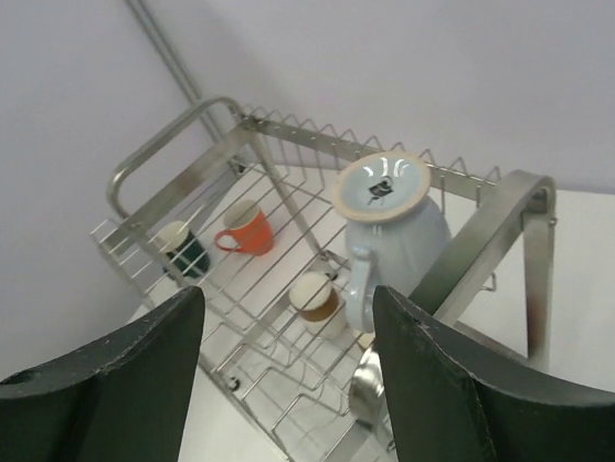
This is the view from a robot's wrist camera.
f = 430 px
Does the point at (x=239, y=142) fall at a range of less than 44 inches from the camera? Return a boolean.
True
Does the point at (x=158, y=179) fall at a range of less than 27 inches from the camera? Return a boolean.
False
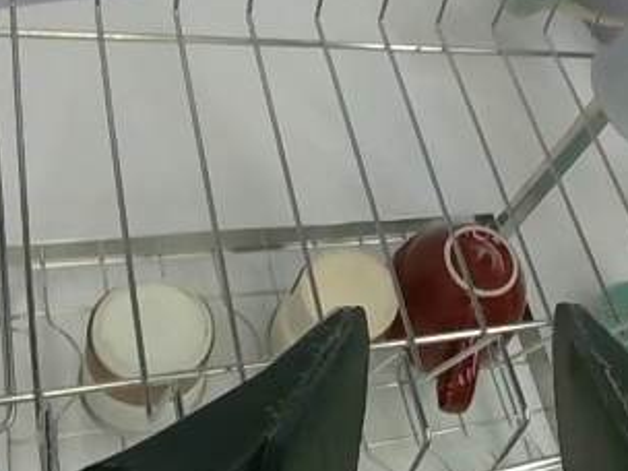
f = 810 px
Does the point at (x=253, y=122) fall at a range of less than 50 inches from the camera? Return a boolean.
True
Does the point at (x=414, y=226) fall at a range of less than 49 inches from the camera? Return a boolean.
True
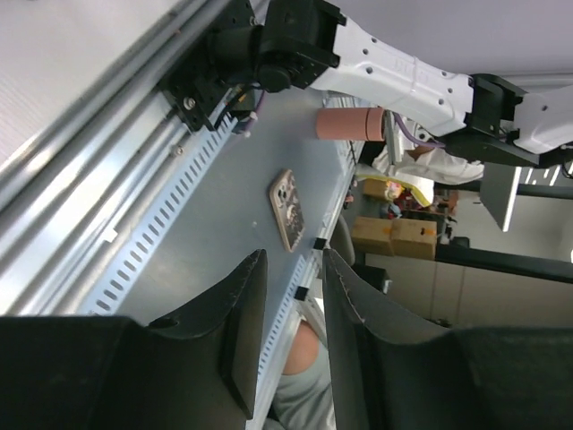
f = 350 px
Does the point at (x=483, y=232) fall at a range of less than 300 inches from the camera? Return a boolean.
True
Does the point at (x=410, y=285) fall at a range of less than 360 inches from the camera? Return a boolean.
True
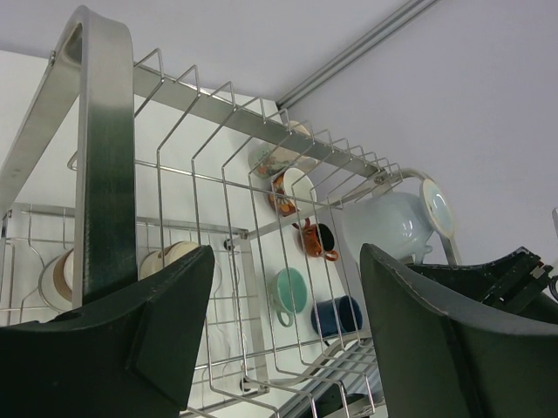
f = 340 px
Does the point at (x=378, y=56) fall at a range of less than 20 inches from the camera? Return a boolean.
False
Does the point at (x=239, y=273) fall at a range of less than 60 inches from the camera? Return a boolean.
True
